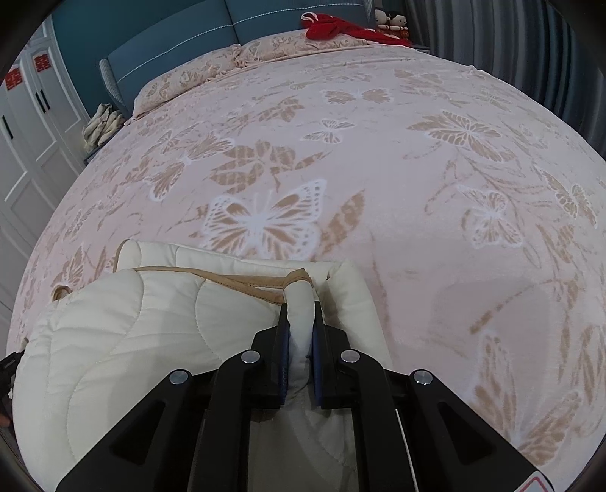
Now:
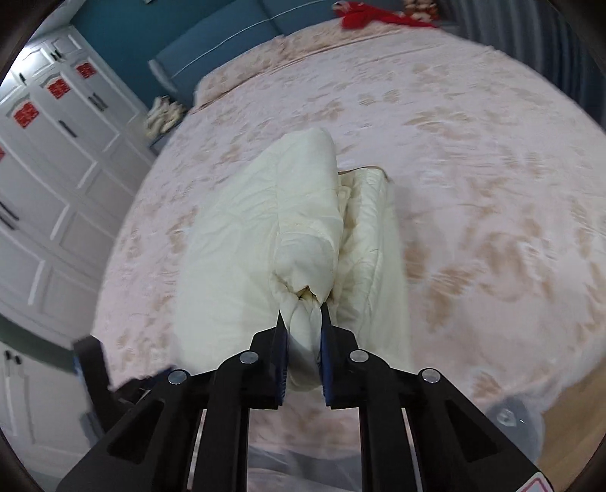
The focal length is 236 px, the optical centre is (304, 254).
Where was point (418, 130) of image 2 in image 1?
[430, 138]
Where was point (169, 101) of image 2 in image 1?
[110, 110]
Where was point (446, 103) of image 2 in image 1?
[454, 111]
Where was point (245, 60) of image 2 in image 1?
[194, 66]
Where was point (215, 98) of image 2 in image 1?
[153, 108]
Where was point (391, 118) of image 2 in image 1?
[381, 119]
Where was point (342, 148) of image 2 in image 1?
[300, 158]
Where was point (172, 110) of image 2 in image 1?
[111, 120]
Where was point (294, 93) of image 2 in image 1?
[236, 95]
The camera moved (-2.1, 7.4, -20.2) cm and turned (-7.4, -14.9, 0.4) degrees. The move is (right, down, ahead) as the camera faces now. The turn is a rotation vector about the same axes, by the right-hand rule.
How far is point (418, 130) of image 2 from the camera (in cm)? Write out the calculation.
Match in image 1: (430, 138)
Lens distortion: too large to triangulate
Estimated depth ≈ 35.6 cm
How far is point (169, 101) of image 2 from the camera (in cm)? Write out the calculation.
Match in image 1: (110, 110)
Lens distortion: too large to triangulate
Estimated depth ≈ 147.7 cm
